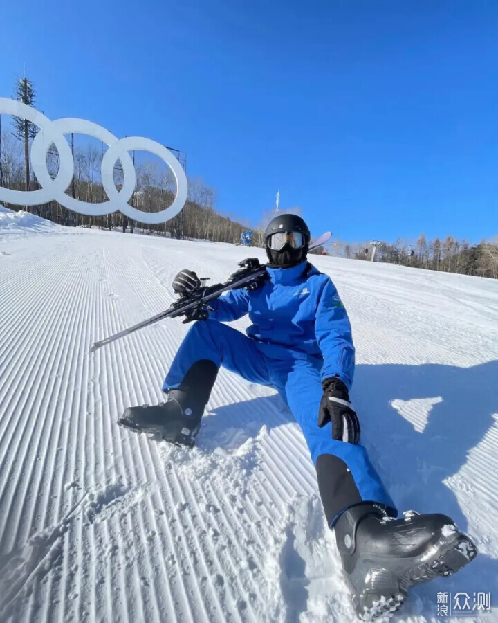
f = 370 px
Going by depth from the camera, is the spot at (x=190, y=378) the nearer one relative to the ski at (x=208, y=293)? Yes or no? Yes
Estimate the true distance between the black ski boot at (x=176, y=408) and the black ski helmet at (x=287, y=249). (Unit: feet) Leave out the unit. 3
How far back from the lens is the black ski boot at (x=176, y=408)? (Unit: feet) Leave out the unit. 4
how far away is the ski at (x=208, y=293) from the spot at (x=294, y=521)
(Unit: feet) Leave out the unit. 3
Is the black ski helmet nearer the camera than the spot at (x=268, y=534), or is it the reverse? spot at (x=268, y=534)
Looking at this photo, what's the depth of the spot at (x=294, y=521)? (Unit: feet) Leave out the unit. 3
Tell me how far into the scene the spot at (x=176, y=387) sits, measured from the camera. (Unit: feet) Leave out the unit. 4
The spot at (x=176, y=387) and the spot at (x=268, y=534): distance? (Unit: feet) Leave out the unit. 2
